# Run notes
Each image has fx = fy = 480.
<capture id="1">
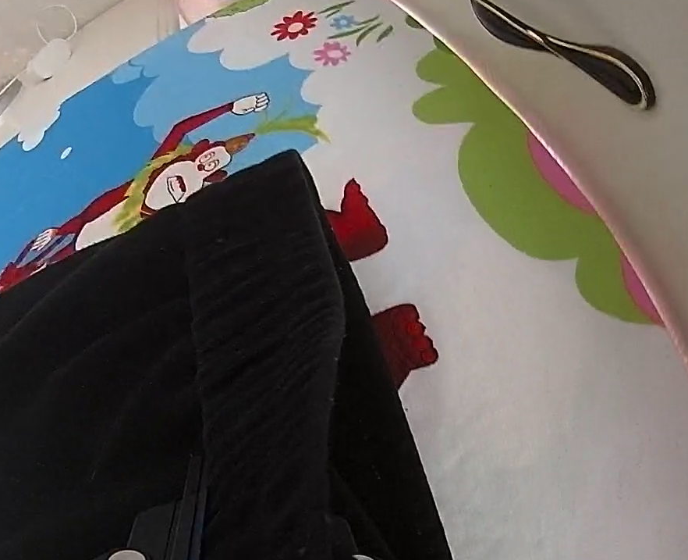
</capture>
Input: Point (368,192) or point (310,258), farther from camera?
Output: point (368,192)
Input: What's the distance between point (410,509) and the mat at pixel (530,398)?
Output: 55 mm
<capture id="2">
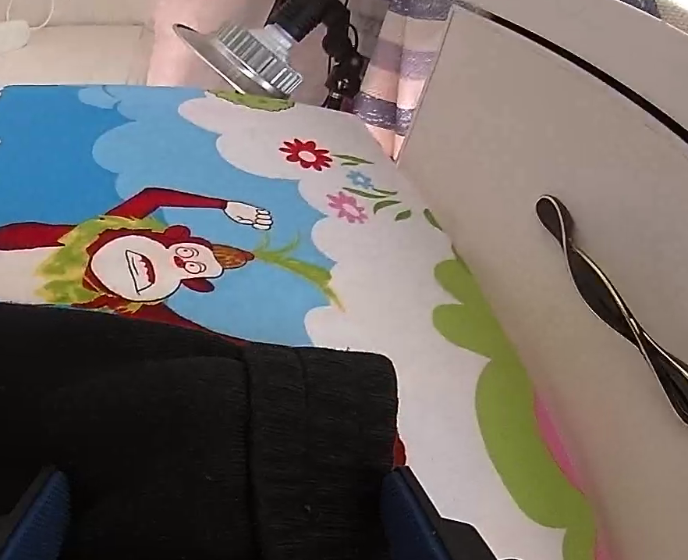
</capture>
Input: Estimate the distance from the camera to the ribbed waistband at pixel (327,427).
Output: 108 mm
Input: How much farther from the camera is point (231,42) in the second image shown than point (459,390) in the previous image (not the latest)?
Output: 301 mm
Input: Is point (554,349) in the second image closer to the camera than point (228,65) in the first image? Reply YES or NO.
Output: YES
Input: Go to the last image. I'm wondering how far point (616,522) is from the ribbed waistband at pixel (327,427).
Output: 147 mm
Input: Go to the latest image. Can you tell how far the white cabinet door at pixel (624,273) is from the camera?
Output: 181 mm
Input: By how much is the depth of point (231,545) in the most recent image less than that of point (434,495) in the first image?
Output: 47 mm
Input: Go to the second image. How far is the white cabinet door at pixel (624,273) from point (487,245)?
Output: 93 mm
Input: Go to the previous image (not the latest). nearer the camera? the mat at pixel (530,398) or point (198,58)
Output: the mat at pixel (530,398)
